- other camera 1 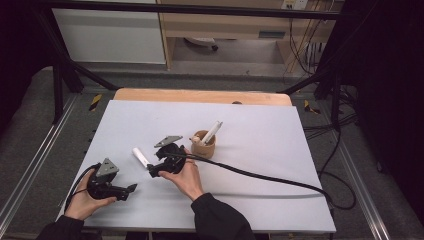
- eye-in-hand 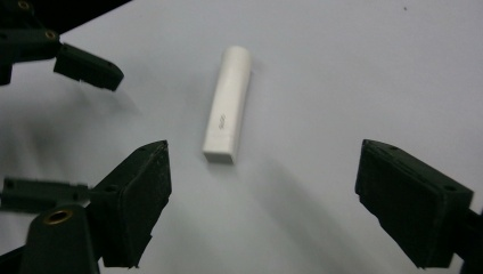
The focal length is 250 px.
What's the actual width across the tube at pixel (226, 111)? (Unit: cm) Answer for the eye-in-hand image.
A grasp on the tube at pixel (226, 111) requires a jaw opening of about 2.2 cm.
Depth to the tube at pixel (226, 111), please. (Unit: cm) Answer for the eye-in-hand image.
The tube at pixel (226, 111) has a depth from the camera of 16.5 cm.
